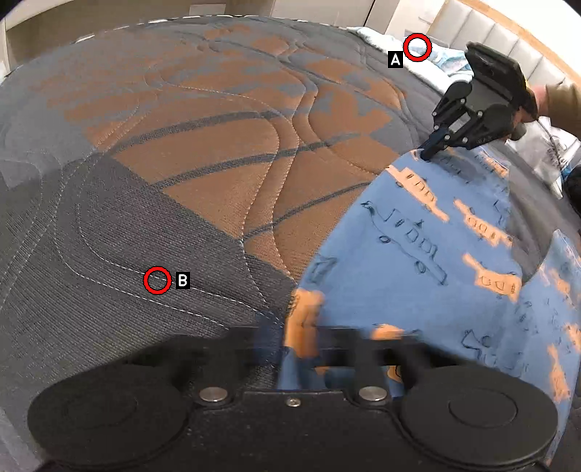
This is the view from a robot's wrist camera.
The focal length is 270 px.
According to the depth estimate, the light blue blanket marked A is 763mm from the camera.
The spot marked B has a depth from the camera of 153mm.
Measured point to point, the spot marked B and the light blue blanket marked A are 1175mm apart.
